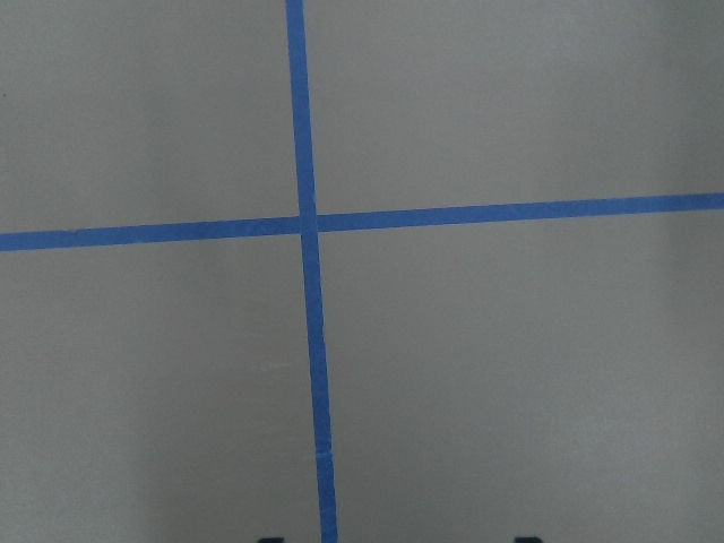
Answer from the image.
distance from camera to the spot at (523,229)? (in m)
about 0.317 meters
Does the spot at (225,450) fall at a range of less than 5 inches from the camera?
no
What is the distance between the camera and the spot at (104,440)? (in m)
about 0.305 meters
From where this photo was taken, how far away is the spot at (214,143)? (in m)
about 0.302 meters
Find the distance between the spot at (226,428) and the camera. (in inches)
about 12.2 inches
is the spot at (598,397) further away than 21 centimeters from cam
yes
